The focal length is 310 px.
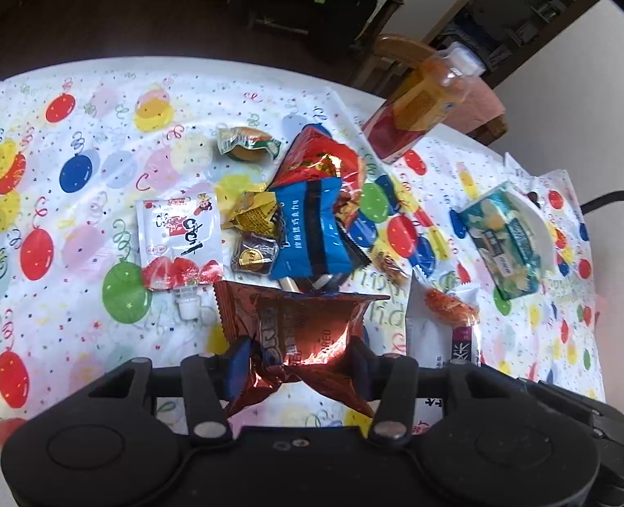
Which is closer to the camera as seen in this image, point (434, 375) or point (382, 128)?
point (434, 375)

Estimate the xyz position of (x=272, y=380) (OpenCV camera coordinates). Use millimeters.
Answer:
(-19, 61, 138)

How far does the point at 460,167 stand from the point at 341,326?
1.465 ft

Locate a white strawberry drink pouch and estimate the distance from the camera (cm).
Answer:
(179,244), 22.3 cm

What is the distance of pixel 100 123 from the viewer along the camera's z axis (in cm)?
25.1

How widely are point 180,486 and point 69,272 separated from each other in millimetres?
245

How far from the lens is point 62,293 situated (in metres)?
0.192

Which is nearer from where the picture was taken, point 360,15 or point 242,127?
point 242,127

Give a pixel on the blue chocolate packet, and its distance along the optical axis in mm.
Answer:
(310, 232), 247 mm

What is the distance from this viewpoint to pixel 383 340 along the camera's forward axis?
297 mm

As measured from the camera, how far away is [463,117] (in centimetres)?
68.7

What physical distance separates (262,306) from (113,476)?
119 millimetres

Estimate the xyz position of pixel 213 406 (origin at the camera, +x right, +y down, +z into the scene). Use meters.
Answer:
(-0.024, 0.038, 0.066)

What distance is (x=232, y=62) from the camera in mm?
351

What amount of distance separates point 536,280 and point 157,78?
0.574m

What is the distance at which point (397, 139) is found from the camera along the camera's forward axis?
13.57 inches

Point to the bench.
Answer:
(82, 320)

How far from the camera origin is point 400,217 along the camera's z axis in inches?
14.13

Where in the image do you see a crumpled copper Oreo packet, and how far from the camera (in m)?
(296, 324), 0.142 m

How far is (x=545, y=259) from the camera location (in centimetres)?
34.4

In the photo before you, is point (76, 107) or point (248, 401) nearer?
point (248, 401)
